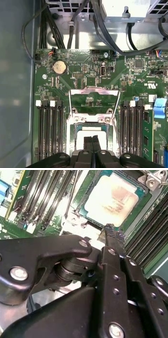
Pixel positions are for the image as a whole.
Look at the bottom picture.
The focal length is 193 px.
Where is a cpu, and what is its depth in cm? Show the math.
Position in the image: (112, 198)
Edge pixels: (97, 222), (125, 180)
Span in pixels = sqrt((125 - 97)^2 + (222 - 180)^2) = 50 px
True span ≈ 4.8 cm
Distance = focal length * true span / span in pixels = 193 * 4.8 / 50 = 18.5 cm
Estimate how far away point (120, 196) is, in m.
0.183
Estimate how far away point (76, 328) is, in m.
0.065
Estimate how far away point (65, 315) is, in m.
0.068
